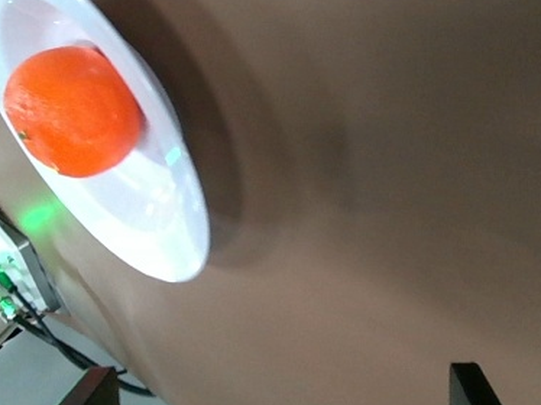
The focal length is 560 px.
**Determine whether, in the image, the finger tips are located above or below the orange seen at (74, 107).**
Below.

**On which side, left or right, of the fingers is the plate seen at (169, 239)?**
Left.

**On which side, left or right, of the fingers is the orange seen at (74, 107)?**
Left.

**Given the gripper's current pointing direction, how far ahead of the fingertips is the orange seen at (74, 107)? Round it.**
About 13 centimetres.

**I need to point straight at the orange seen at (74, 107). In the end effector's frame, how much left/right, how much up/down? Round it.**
Left by 11 centimetres, then up by 8 centimetres.

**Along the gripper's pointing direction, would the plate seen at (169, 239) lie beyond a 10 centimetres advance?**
Yes.

